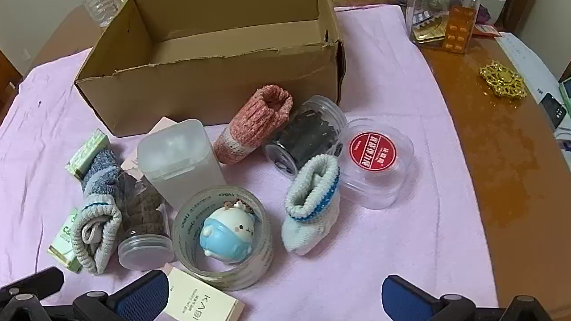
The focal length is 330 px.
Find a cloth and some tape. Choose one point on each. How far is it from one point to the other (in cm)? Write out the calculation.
Cloth: pixel (313, 195), depth ≈ 25.8 cm
Tape: pixel (197, 209), depth ≈ 29.7 cm
Gap in the image plane ≈ 10.2 cm
Depth gap = 29.7 - 25.8 = 3.9 cm
Straight-line distance = √(gap in the image plane² + depth gap²) = √(10.2² + 3.9²) = 10.9 cm
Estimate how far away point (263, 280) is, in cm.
29.3
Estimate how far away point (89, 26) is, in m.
0.615
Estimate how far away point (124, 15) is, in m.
0.403
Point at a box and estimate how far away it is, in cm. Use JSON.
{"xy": [189, 48], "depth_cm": 47.9}
